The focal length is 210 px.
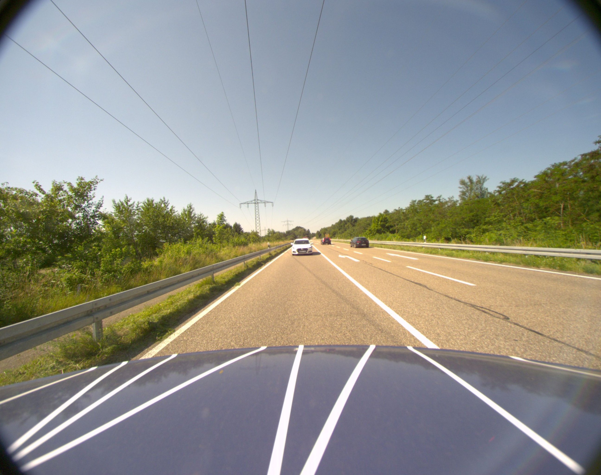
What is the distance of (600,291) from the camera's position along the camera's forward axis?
17.8ft

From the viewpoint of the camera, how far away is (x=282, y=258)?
56.8 ft

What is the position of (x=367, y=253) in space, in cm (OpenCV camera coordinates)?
(590, 122, 1885)

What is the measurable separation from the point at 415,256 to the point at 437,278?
27.6 ft

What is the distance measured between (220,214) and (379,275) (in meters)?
21.2

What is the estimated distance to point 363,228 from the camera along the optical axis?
6135 cm

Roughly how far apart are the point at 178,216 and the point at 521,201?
38.6m

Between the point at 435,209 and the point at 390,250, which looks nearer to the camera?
the point at 390,250

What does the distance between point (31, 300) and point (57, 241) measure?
530 cm

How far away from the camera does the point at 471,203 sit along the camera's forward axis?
24915 millimetres

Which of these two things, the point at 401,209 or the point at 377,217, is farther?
the point at 377,217

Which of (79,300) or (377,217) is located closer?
(79,300)

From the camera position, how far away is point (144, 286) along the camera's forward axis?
8.40 metres

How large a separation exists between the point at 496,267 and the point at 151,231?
101ft

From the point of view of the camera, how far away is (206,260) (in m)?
14.0

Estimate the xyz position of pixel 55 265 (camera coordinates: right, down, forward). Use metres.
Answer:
(-9.65, 1.02, 8.27)

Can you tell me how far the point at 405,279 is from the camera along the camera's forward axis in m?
7.70

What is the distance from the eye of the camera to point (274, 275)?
9509mm

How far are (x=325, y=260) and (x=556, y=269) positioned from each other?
10.5 m

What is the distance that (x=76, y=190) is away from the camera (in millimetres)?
9499

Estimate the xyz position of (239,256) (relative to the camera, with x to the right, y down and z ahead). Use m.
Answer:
(-6.00, 1.62, 20.35)

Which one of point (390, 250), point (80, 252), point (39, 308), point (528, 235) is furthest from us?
point (390, 250)

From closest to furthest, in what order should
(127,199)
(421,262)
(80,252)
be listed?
1. (80,252)
2. (421,262)
3. (127,199)
